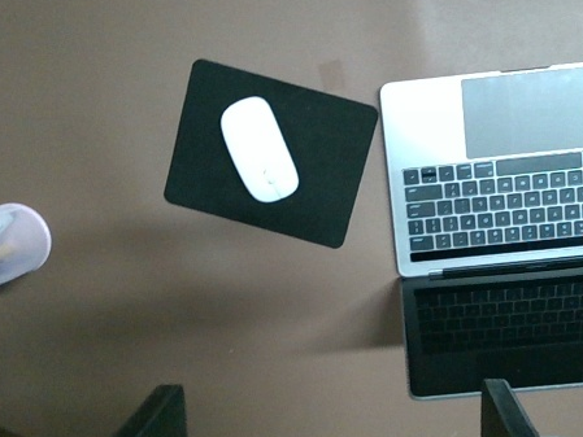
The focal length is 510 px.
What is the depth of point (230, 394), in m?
0.591
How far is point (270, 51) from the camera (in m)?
0.529
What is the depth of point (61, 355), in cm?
59.0
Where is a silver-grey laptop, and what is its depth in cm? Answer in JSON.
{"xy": [535, 166], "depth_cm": 53.2}
